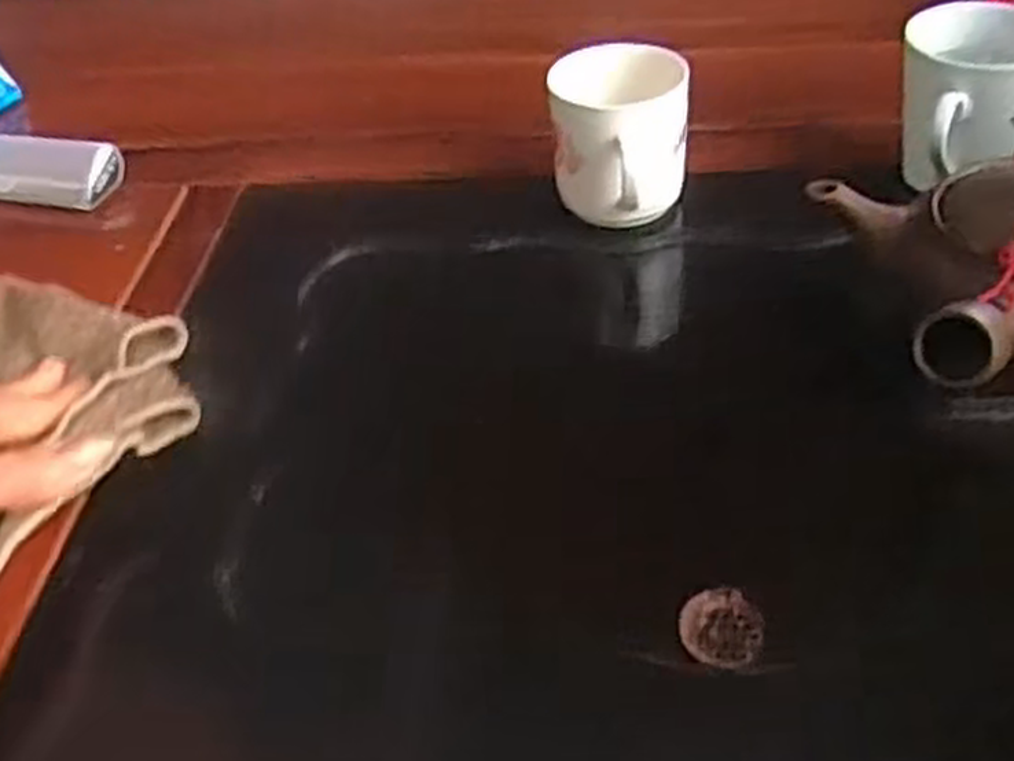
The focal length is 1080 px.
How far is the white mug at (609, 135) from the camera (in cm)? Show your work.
Opposite edges: (617, 42), (617, 228)
Actual size ~ 9.7 cm
Apparent size = 228 - 42 = 186 px
Distance from the camera = focal length * actual size / apparent size = 1080 * 9.7 / 186 = 56.3 cm
